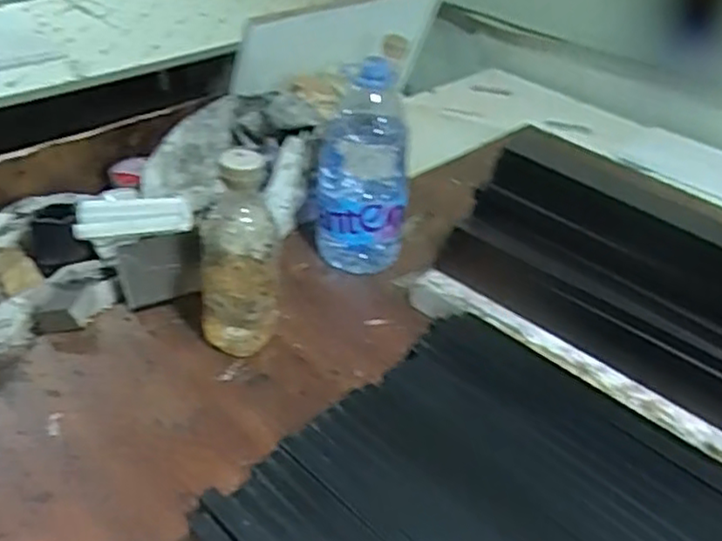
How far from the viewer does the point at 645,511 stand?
52.4 centimetres

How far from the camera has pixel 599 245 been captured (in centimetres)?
63.5

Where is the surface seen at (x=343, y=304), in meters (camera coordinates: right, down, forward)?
(-0.020, 0.038, 0.771)

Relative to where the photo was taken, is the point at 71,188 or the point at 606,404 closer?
the point at 606,404

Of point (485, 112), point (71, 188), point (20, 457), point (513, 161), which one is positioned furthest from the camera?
point (485, 112)

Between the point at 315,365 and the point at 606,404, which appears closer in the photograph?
the point at 606,404

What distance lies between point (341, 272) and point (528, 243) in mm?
241

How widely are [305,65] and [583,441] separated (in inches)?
26.77

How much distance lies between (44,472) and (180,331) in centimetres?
20.0

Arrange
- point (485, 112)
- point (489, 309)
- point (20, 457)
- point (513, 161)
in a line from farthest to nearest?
1. point (485, 112)
2. point (489, 309)
3. point (513, 161)
4. point (20, 457)

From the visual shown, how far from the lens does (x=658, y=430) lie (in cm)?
60.5

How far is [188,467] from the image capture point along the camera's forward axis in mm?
583

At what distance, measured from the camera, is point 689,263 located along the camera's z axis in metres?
0.61

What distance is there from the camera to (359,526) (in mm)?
512

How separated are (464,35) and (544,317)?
72.4cm

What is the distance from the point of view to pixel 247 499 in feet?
1.69

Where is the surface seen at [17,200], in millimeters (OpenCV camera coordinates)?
(-428, -87, 845)

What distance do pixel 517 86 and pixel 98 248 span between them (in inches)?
32.57

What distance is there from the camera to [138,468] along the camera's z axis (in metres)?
0.58

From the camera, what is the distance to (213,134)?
0.87 meters

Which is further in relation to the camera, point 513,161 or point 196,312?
point 196,312

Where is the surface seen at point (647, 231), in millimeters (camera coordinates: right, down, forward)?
(257, -35, 609)

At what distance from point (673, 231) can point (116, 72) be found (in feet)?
3.15
